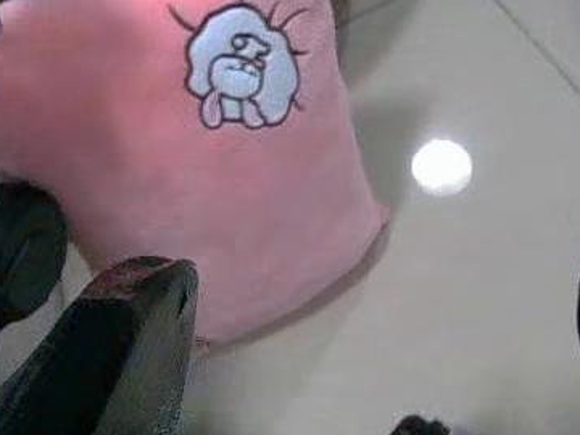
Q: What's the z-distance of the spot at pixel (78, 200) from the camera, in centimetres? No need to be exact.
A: 41 centimetres
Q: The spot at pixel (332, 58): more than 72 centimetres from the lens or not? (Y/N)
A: N
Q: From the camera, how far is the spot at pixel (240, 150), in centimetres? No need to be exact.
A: 41 centimetres
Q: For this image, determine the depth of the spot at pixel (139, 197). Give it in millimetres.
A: 411 millimetres
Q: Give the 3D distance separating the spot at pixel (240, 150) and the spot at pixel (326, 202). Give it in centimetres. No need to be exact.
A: 11 centimetres
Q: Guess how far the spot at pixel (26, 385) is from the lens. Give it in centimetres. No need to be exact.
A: 7 centimetres
